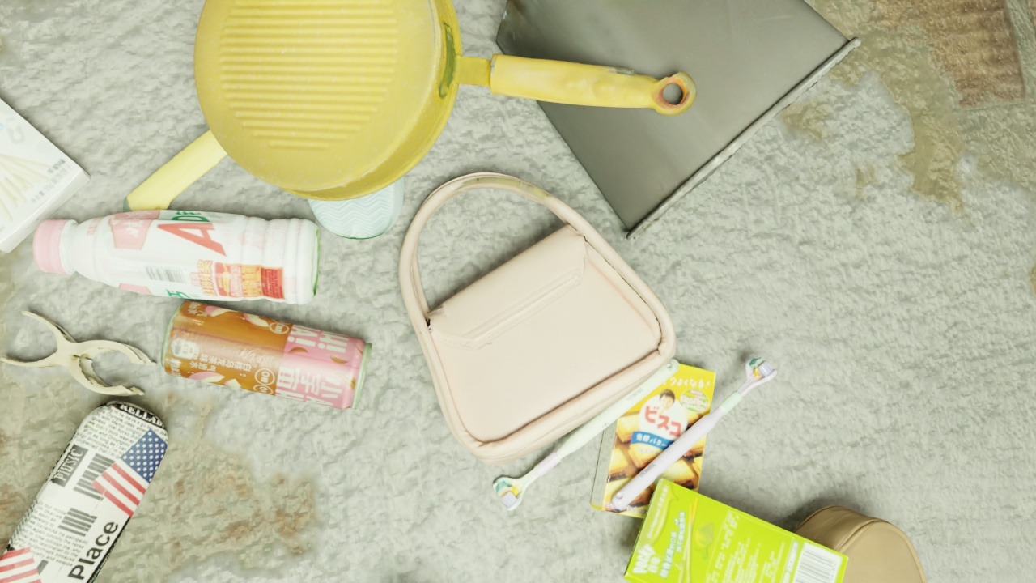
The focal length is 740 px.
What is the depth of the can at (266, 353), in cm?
57.5
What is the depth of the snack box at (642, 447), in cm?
65.8
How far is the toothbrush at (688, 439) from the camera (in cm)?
64.0
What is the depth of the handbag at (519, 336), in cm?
61.3
